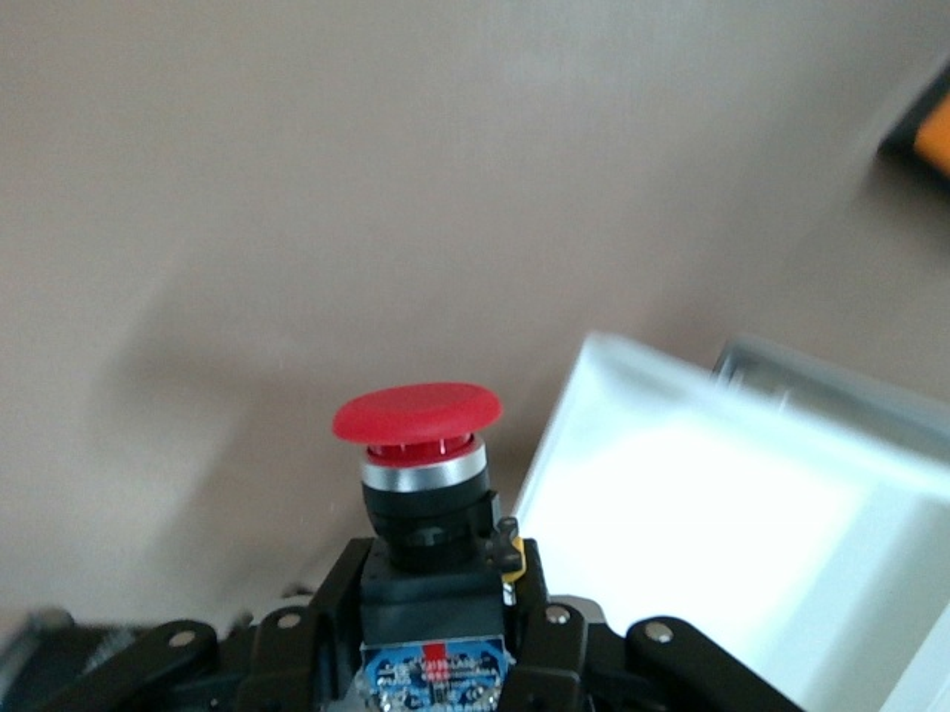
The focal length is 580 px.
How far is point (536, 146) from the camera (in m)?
0.354
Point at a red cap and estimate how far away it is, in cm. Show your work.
Pixel: (417, 411)
Edges: (336, 434), (498, 415)
Size in the image = √((498 - 336)² + (434 - 415)²) = 163 px
Physical size ≈ 3.9 cm
Depth = focal length · physical size / size in the image = 580 · 3.9 / 163 = 13.9 cm
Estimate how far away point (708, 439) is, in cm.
24.4
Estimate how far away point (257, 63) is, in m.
0.353
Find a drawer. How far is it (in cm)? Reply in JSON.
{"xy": [713, 519], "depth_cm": 25.5}
